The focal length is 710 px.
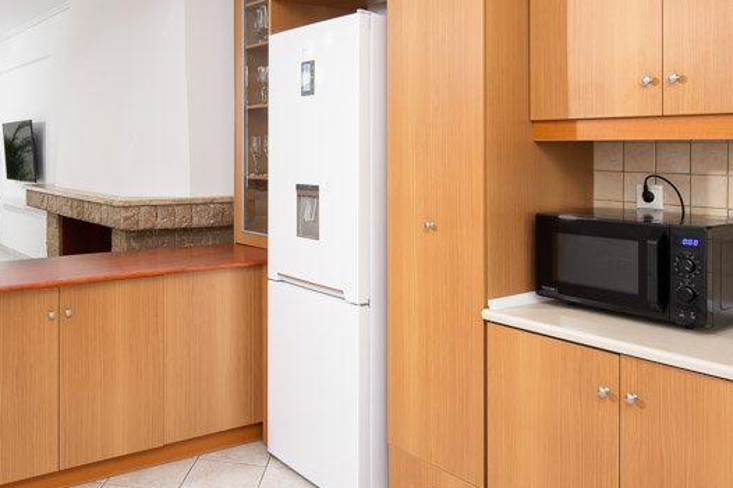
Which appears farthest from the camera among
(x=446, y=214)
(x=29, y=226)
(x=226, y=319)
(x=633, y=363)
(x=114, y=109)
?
(x=29, y=226)

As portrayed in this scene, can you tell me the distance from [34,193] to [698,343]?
476cm

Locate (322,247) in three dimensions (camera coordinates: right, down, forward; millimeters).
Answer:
(-189, 8, 2748)

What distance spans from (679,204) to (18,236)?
7.06m

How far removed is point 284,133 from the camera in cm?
288

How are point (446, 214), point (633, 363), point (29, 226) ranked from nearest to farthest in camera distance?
point (633, 363), point (446, 214), point (29, 226)

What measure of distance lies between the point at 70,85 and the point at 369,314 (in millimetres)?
3844

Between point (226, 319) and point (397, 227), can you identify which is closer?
point (397, 227)

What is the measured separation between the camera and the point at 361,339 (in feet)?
8.69

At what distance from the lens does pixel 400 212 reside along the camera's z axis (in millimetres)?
2569

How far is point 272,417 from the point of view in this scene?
10.1 feet

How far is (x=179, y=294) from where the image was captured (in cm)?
298

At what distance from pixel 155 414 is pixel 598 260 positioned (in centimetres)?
181

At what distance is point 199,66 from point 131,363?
5.85ft

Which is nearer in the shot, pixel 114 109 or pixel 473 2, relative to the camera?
pixel 473 2

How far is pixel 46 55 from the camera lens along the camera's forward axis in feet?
21.7

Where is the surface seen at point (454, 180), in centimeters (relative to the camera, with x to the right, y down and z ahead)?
(25, -21, 237)

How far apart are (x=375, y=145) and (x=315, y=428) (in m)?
1.12

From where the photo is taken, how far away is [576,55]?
232 cm

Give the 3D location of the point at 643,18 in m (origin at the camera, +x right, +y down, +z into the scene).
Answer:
(0.74, -0.64, 2.18)

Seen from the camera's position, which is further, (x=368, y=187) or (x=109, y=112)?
(x=109, y=112)

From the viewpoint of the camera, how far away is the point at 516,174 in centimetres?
240

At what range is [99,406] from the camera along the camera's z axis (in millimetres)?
2783
